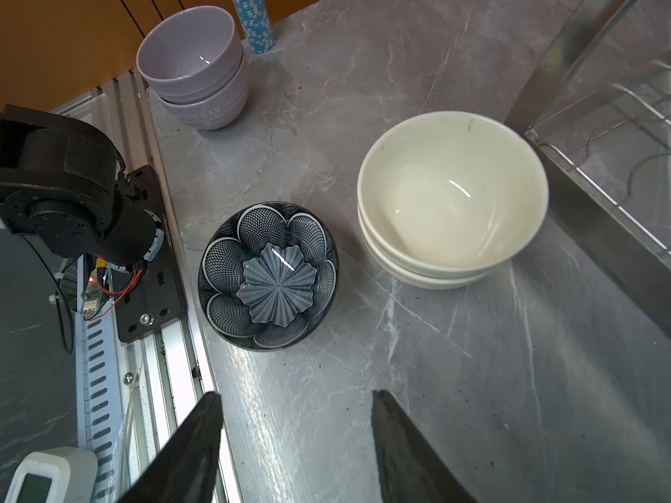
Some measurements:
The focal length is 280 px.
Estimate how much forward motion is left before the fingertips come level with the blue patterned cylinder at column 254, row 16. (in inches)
16in
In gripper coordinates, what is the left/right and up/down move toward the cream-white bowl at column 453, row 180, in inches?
right by 5in / up by 1in
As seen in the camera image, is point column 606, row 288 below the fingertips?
no
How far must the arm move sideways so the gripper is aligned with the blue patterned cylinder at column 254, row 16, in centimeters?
left by 6cm
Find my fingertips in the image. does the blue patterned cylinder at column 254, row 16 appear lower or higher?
higher
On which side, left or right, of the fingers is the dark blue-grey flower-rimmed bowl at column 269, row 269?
left
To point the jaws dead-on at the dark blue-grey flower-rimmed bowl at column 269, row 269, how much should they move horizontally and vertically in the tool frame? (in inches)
left by 1in / down by 2in
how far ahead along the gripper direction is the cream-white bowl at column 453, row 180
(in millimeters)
171mm
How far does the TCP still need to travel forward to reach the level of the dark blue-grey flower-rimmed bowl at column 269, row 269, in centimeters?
17cm
